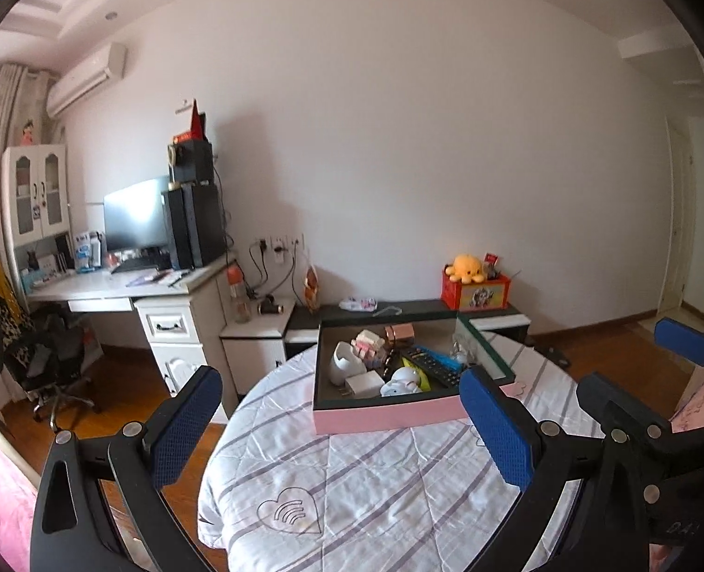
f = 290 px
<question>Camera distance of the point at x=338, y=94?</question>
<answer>119.4 centimeters</answer>
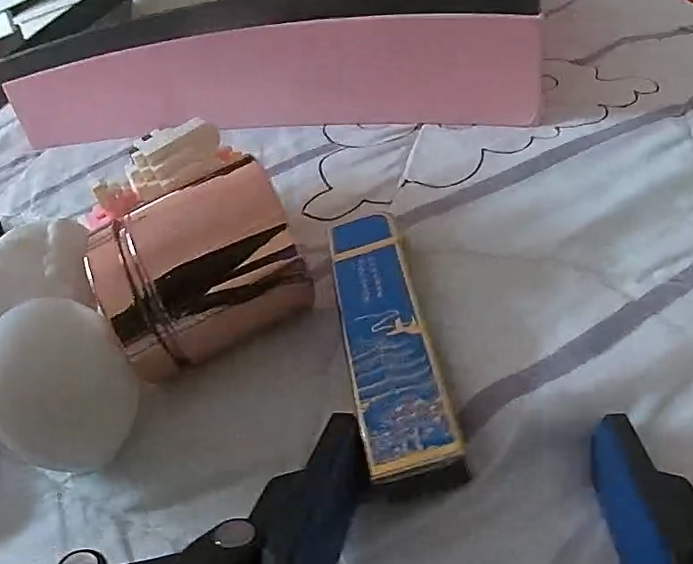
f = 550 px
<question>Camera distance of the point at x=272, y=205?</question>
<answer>13.1 centimeters</answer>
